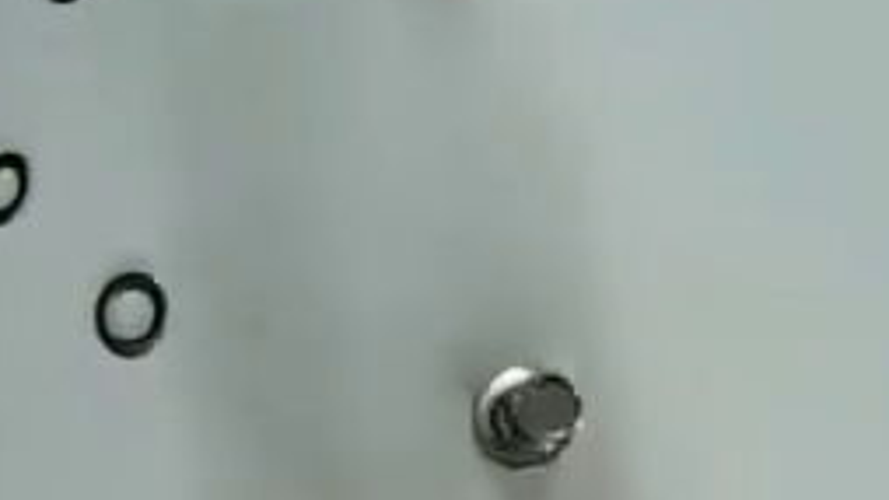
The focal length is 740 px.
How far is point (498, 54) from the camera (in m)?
0.158
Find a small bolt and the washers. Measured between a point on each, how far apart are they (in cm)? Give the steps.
Small bolt: pixel (526, 417), depth ≈ 14.1 cm
Washers: pixel (131, 312), depth ≈ 15.1 cm
Gap across the image ≈ 8.7 cm
Depth gap = 15.1 − 14.1 = 1.0 cm
Total distance = √(gap across the image² + depth gap²) = √(8.7² + 1.0²) = 8.8 cm
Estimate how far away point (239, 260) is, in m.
0.152
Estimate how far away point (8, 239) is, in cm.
15.6
